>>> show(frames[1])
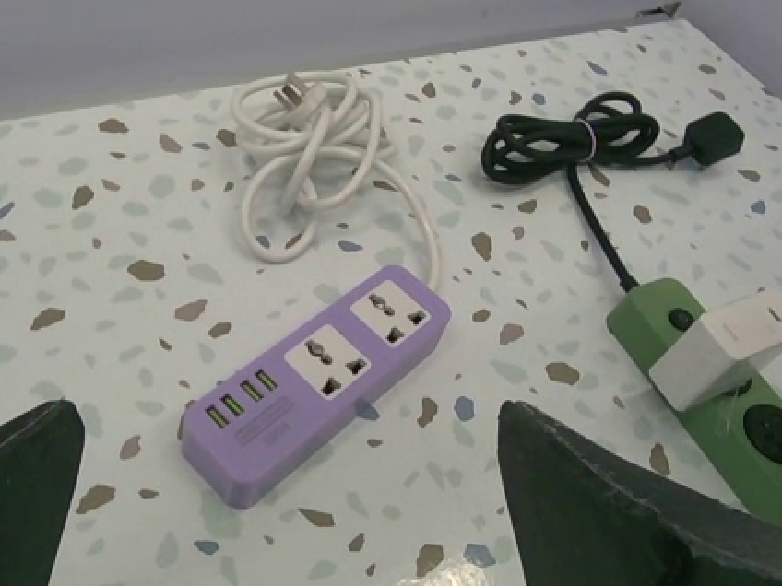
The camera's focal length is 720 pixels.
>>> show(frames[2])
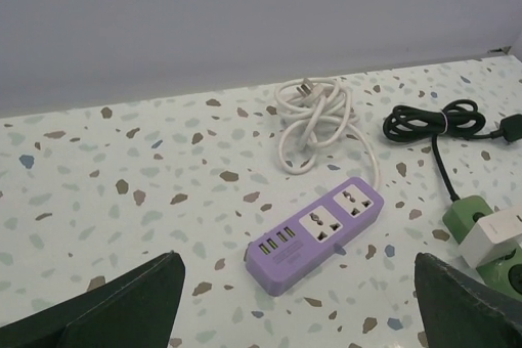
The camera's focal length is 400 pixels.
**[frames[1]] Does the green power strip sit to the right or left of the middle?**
right

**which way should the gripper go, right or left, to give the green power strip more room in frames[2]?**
left

